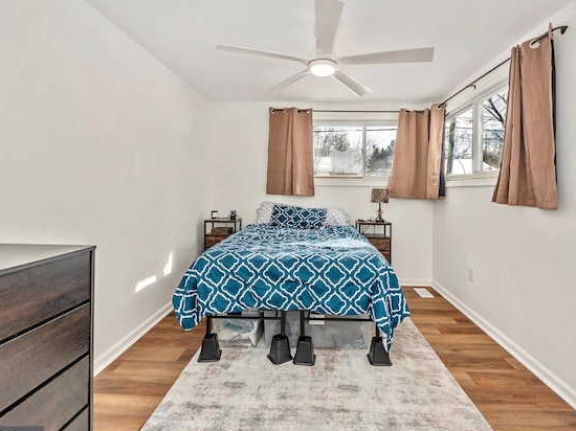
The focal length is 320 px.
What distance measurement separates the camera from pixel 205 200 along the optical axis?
4.30 metres

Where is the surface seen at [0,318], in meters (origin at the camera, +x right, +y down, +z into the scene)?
(-0.87, 0.31, 1.03)

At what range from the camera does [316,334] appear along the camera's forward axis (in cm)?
249

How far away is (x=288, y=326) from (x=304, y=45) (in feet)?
7.16

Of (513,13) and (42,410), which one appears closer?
(42,410)

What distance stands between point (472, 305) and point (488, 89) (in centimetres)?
200

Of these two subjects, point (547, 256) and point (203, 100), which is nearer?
point (547, 256)

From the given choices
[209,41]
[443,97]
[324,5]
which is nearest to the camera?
[324,5]

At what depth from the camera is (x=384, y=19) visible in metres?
2.12

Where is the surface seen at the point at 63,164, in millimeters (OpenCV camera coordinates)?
(-1274, -291, 1872)

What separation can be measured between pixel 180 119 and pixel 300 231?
1.74 metres

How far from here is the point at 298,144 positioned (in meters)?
4.11

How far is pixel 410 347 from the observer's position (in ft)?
8.09

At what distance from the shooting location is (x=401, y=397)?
188 cm

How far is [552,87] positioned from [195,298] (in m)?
2.65

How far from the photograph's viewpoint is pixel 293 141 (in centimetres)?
410

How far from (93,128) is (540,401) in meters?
3.14

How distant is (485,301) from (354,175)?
212 cm

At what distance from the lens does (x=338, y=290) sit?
2135 millimetres

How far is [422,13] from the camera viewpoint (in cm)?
203

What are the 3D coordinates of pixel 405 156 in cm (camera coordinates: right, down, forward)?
(148, -74, 399)

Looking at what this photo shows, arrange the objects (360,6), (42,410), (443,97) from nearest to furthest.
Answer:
(42,410) → (360,6) → (443,97)

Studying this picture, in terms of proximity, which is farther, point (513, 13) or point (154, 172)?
point (154, 172)
